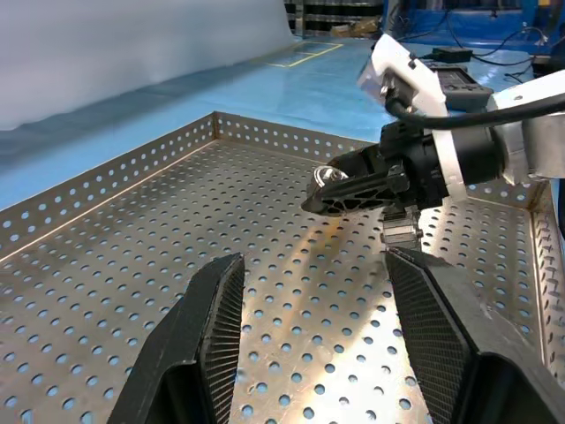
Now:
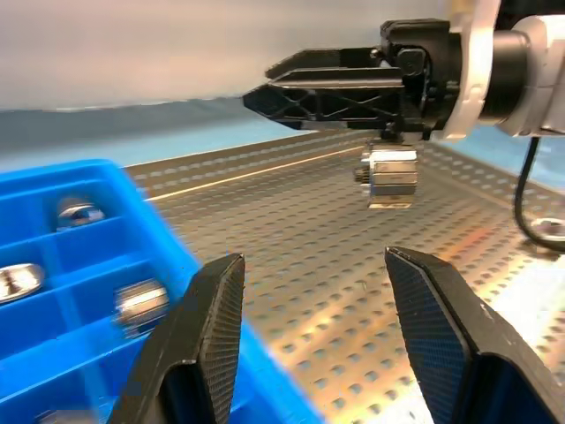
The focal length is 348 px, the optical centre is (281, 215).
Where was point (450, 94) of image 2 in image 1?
moved
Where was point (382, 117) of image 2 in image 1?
moved
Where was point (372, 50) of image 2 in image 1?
moved
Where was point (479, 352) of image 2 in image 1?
on the gripper
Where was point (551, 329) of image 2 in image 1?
hidden
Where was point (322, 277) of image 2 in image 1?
hidden
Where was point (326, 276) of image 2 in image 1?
hidden
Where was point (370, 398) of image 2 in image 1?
out of view
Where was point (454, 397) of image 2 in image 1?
on the gripper
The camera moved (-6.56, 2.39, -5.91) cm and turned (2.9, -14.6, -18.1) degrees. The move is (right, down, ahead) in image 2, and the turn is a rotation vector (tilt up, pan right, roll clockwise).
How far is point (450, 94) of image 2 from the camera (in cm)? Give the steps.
Same point in image 1: it moved, so can't triangulate
Depth ≈ 16.0 cm
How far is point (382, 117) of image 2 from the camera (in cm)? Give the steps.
Same point in image 1: it moved, so can't triangulate
Depth ≈ 16.4 cm
